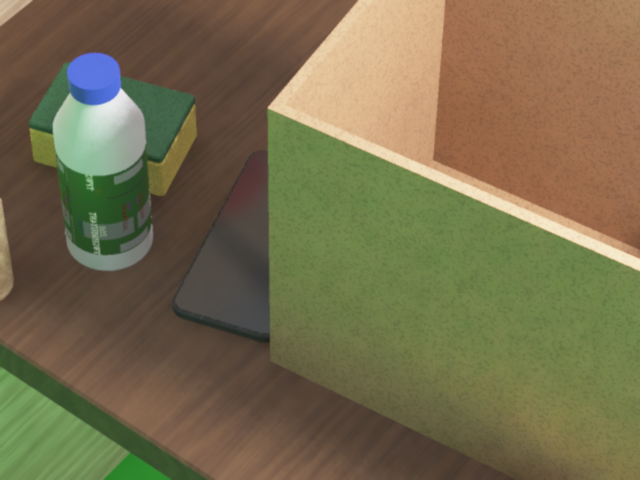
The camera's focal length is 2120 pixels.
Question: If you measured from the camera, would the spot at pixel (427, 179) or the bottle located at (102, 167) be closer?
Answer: spot at pixel (427, 179)

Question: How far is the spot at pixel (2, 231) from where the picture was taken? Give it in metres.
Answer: 1.27

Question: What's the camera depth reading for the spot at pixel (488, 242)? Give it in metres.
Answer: 1.09

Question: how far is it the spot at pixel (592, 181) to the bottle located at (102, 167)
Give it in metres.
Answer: 0.31

